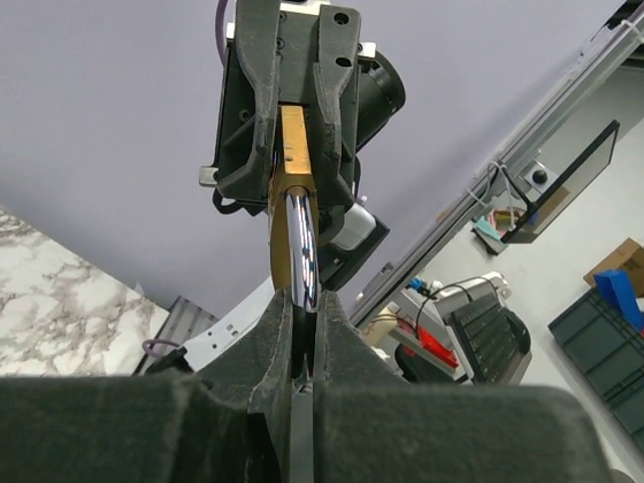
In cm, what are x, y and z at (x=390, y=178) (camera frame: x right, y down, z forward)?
(11.8, -10.8, 77.7)

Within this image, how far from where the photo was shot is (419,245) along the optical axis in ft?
2.651

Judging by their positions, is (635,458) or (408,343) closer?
(408,343)

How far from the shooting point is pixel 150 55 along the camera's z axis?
27.50 inches

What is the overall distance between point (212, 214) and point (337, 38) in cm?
63.5

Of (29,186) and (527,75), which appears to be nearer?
(527,75)

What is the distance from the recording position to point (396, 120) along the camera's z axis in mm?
733

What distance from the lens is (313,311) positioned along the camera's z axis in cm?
12.2

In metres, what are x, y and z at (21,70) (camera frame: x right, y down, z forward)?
(-0.475, -0.269, 0.712)

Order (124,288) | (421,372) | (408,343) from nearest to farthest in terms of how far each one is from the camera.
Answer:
(124,288) < (408,343) < (421,372)

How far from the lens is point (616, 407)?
2050 millimetres

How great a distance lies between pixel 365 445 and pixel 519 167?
2.558 feet

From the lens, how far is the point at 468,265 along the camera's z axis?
373.5 cm

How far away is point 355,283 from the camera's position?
87.4 centimetres

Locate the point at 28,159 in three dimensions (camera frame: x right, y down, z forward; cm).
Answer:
(-50.3, -14.1, 77.2)

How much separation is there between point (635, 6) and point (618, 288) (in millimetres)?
2019

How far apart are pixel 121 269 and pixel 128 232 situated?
0.081 meters

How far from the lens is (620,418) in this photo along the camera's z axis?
2013mm

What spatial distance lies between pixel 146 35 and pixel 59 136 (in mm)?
232

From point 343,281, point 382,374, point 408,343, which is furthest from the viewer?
point 408,343

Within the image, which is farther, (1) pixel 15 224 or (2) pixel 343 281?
(1) pixel 15 224

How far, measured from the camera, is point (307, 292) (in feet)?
0.423

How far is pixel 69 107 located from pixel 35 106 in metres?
0.056
